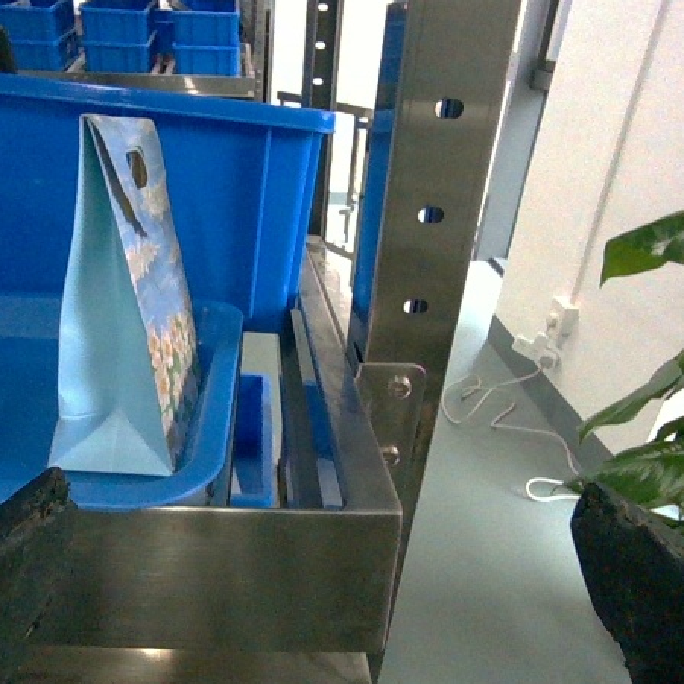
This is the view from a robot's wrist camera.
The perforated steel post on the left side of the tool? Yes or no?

no

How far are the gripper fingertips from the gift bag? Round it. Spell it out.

seven inches

